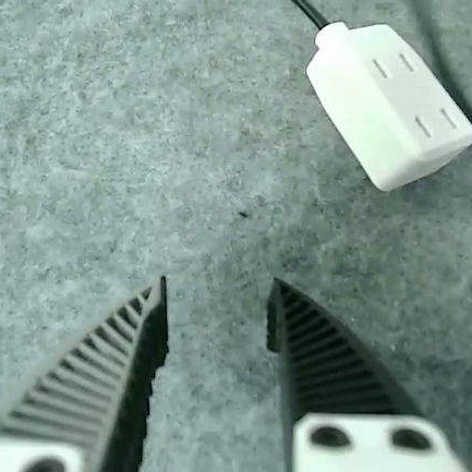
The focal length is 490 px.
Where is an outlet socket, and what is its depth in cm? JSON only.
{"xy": [391, 101], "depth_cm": 14.1}
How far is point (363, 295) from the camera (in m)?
0.154
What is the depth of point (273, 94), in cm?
17.4
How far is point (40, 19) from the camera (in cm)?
19.5
